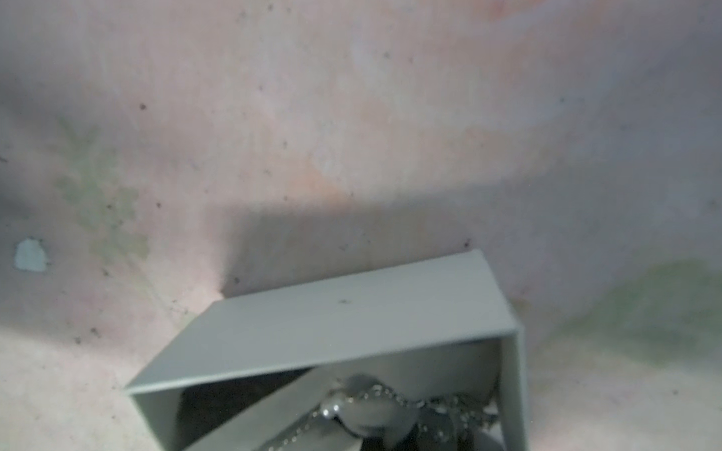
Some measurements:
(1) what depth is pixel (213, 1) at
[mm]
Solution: 73
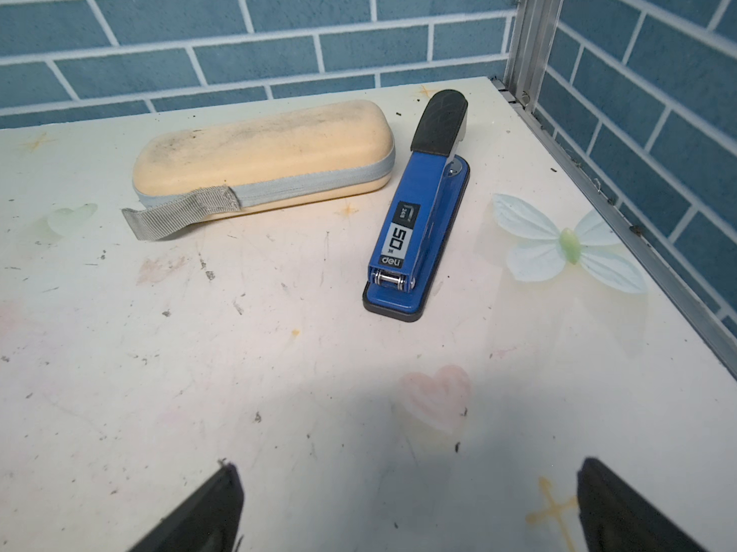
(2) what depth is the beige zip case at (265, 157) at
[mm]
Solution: 237
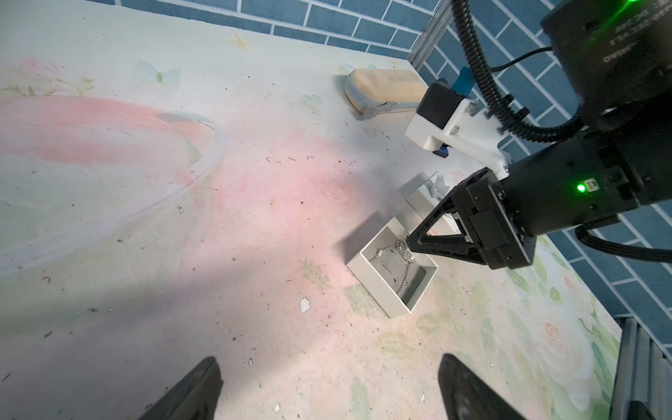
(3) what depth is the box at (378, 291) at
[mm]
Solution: 235
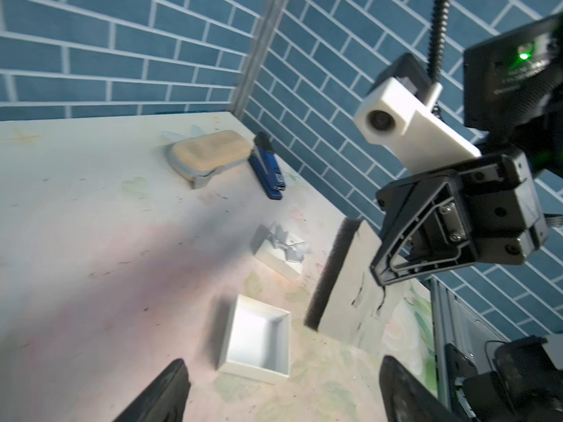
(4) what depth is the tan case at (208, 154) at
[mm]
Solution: 410
